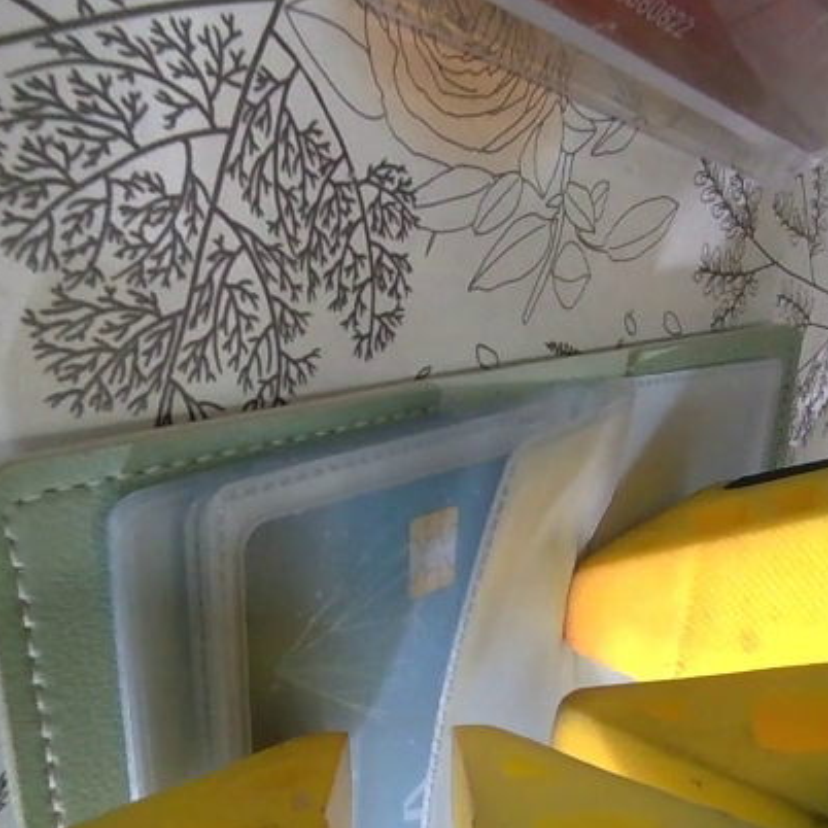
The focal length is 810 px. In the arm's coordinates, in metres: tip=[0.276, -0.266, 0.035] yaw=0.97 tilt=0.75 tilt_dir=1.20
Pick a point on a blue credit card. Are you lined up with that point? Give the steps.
Blue credit card: pixel (338, 598)
Where the gripper would land if lowered vertically: (352, 733)
Offset right in the image ≈ -0.002 m
Offset up in the image ≈ 0.019 m
Image right, in the arm's axes = (cos(yaw), sin(yaw)) = (cos(0.97), sin(0.97)) = (0.565, 0.825)
Image up, in the arm's axes = (-sin(yaw), cos(yaw)) = (-0.825, 0.565)
Move = offset right · image right + offset up · image up = -0.002 · (0.565, 0.825) + 0.019 · (-0.825, 0.565) = (-0.017, 0.009) m
Goal = tip + move = (0.276, -0.266) + (-0.017, 0.009) = (0.259, -0.257) m
Distance to move = √((-0.017)² + 0.009²) = 0.019 m
Lined up (within 0.02 m)? 0.019 < 0.02, so yes
